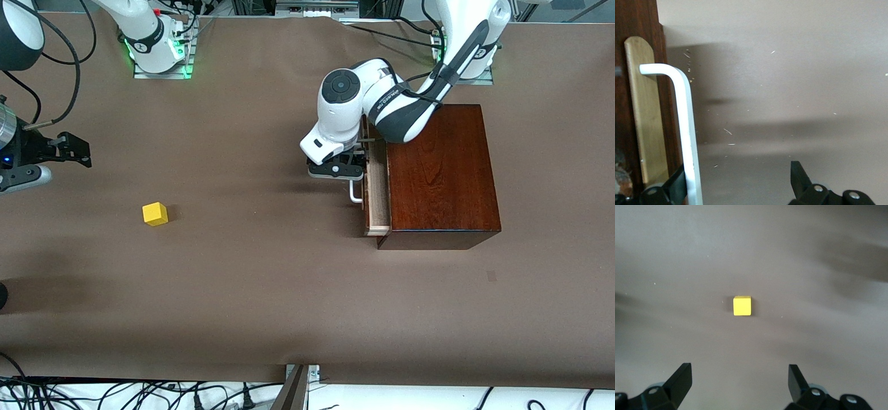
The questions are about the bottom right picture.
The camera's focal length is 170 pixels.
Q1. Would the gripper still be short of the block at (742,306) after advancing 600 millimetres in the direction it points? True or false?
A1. false

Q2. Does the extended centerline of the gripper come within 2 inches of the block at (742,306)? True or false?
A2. true

